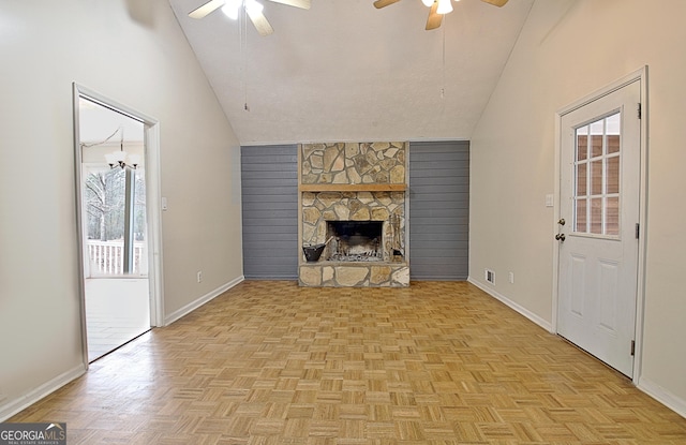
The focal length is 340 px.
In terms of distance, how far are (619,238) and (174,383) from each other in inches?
122

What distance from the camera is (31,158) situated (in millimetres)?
1995

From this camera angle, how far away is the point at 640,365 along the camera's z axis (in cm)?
212

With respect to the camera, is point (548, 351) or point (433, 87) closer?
point (548, 351)

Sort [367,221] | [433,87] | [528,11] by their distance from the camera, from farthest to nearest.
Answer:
[367,221] > [433,87] > [528,11]

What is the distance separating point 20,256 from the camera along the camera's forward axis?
6.33 feet

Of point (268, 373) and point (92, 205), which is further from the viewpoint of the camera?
point (92, 205)

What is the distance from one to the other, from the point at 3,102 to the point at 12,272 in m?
0.92

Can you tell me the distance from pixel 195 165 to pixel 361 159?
2439 mm

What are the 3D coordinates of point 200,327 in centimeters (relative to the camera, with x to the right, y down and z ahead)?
(-134, 99, 323)

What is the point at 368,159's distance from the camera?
17.4 feet

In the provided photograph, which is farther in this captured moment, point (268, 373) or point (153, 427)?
point (268, 373)

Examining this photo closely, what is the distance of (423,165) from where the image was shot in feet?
17.2

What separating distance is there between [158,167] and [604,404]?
3766 mm

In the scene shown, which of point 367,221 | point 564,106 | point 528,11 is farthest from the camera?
point 367,221

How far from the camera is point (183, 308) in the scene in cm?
362

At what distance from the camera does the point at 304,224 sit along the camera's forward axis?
540 cm

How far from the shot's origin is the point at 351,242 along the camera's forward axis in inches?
222

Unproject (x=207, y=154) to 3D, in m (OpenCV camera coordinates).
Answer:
(-1.67, -0.83, 4.21)

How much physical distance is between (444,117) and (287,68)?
2.24 meters

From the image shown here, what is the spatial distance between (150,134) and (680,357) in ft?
13.5

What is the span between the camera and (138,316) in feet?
11.8

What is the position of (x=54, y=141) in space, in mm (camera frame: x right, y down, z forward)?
(-1803, -509, 2139)
